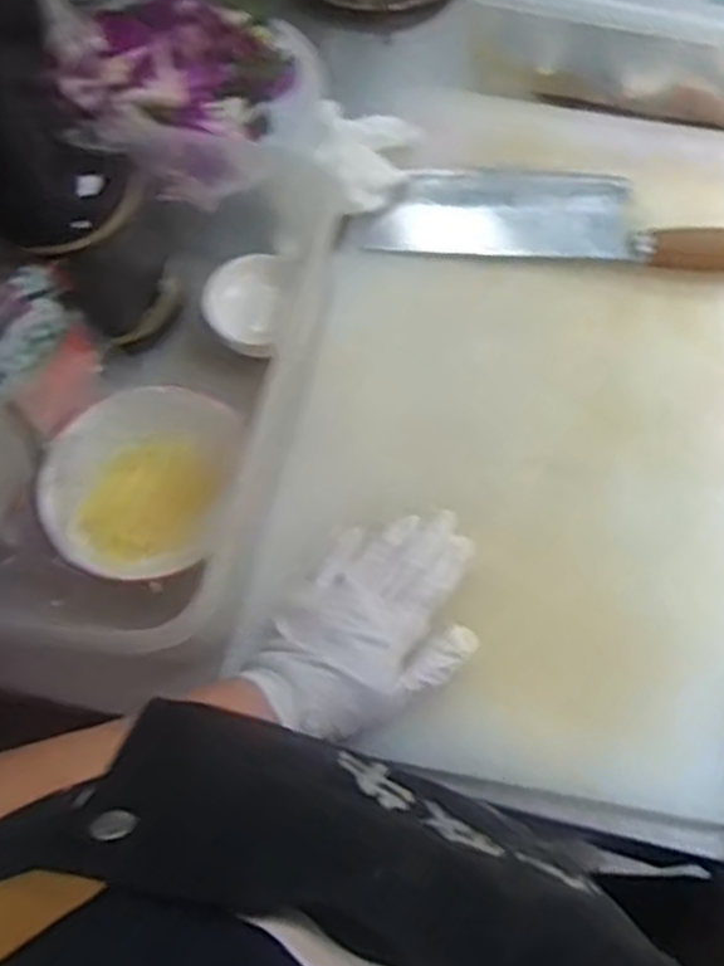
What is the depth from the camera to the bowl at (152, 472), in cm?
62.5
